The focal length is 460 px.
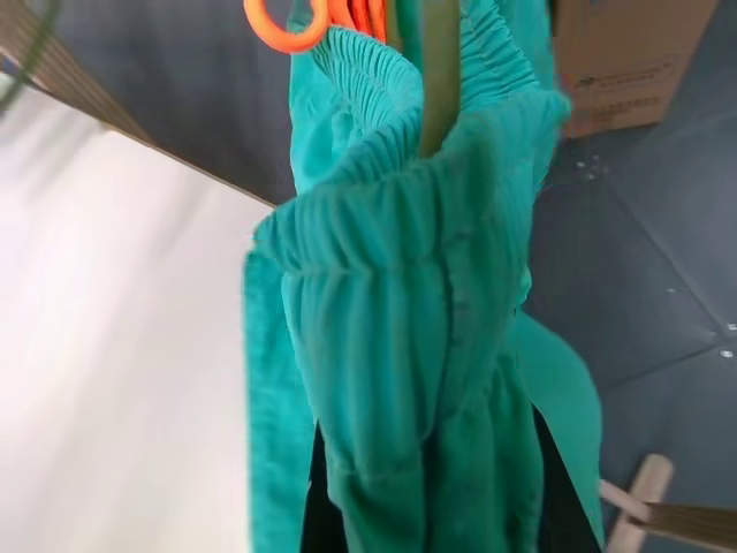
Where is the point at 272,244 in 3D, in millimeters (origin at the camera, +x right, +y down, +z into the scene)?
(-14, -5, 70)

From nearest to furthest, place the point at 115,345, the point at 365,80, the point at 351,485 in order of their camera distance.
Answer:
the point at 351,485, the point at 365,80, the point at 115,345

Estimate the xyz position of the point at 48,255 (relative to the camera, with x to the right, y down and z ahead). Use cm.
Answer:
(-24.5, -2.0, 35.2)

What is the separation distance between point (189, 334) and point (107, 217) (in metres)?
0.140

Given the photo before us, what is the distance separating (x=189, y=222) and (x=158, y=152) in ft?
0.295

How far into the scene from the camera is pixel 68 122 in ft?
1.393

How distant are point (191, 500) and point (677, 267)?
3.801ft

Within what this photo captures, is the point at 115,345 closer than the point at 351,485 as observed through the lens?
No

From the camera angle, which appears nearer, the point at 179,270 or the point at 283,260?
the point at 283,260

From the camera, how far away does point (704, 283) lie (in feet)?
3.334

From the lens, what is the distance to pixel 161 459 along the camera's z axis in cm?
25.8

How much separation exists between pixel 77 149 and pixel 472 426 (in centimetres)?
45.6

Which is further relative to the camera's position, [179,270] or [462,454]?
[179,270]

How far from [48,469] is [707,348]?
113.6 centimetres

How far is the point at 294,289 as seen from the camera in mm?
69

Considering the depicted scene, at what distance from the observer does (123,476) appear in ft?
0.849

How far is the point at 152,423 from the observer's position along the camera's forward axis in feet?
0.880

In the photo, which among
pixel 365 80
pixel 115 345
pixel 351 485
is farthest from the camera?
pixel 115 345

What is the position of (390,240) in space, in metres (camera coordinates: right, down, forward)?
(0.004, -0.005, 0.062)

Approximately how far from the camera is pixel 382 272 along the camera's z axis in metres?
0.063

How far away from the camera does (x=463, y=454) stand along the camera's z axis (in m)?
0.062

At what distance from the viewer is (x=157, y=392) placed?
0.277 meters

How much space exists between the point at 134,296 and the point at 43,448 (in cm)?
10.6
